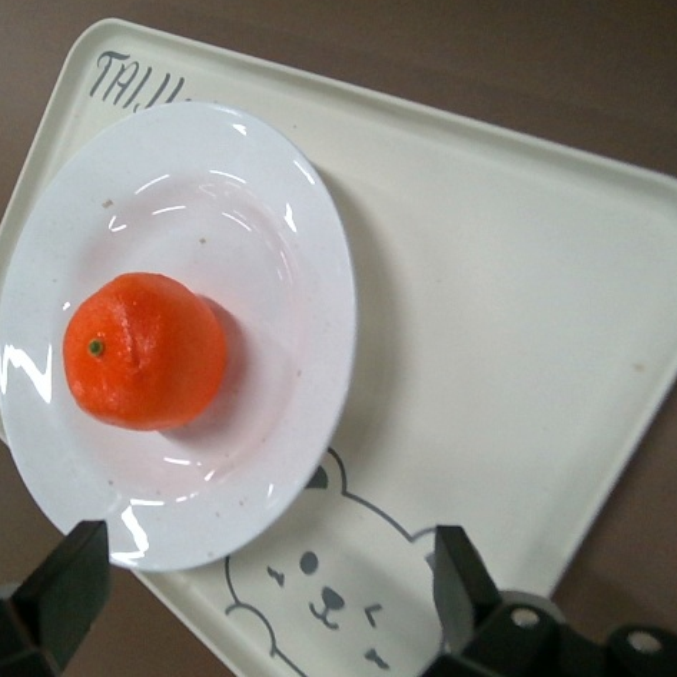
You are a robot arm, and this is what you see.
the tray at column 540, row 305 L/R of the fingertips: right
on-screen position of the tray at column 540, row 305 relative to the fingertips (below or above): above
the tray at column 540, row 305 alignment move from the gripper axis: right by 0.100 meters, then up by 0.065 meters
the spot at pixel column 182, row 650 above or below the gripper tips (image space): below
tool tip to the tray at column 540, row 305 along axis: 0.058 meters
